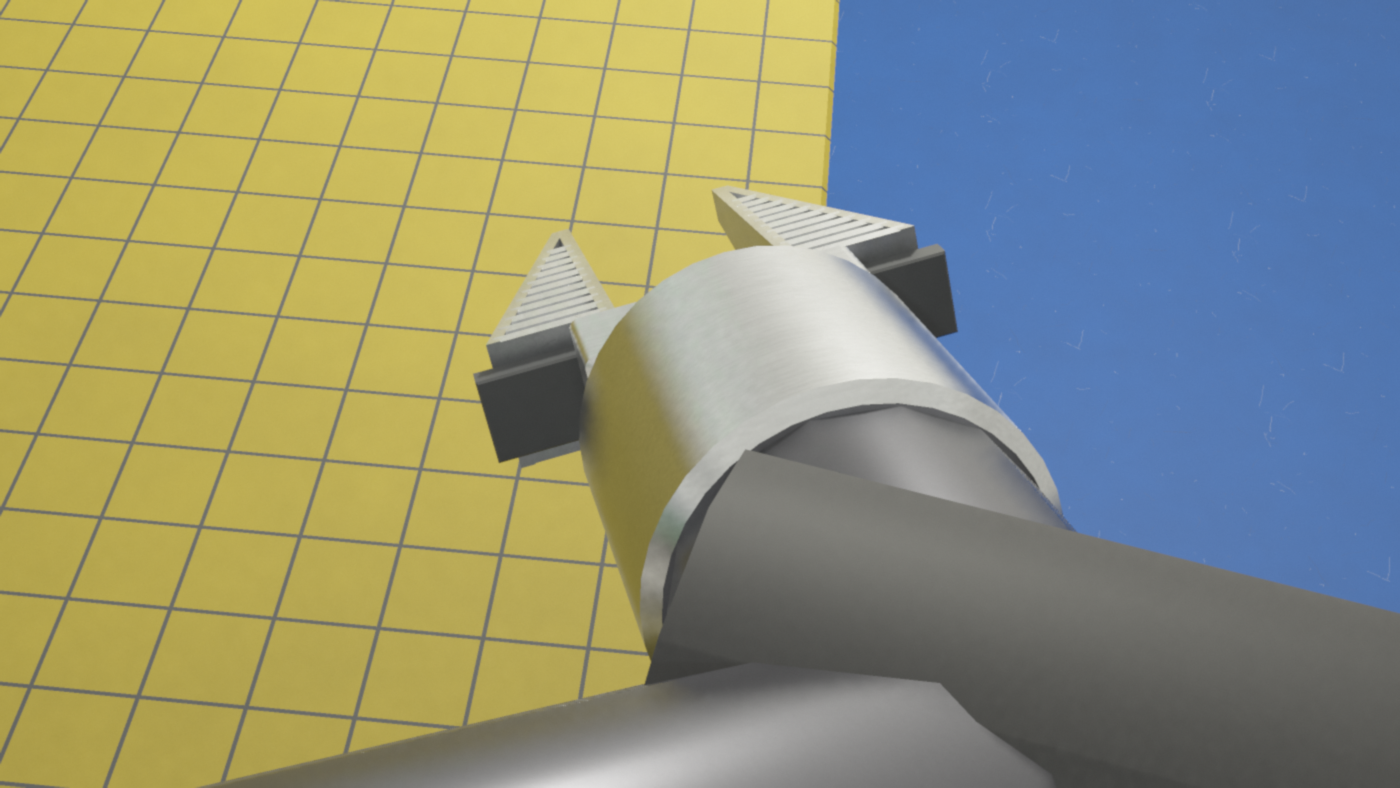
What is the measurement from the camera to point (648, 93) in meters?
0.639

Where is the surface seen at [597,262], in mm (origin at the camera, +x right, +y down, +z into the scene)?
(-33, -43, 576)

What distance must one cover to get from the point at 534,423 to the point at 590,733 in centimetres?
21.0

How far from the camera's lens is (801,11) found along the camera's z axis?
67.7 centimetres

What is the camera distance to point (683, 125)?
0.627 meters

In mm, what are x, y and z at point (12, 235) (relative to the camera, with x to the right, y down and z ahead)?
(-224, -52, 576)

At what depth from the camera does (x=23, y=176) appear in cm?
59.6

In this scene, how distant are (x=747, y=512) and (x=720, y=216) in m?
0.263

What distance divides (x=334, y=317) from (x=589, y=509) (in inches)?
4.42

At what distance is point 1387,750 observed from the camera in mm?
188

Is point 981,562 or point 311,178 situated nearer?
point 981,562

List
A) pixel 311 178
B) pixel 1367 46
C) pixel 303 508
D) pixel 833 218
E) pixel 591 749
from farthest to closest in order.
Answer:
pixel 1367 46
pixel 311 178
pixel 303 508
pixel 833 218
pixel 591 749

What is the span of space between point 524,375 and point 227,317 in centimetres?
21.3

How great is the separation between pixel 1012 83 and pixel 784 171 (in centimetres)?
128.9

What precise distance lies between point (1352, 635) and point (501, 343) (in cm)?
21.1

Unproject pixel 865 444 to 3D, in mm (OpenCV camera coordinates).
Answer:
(25, 8, 263)

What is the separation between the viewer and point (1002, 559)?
20.7 centimetres

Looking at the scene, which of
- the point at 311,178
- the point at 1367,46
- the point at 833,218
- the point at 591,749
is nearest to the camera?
the point at 591,749

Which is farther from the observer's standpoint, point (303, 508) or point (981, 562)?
point (303, 508)

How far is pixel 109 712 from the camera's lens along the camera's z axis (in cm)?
45.4

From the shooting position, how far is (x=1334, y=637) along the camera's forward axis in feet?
0.661

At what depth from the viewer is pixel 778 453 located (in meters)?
0.269
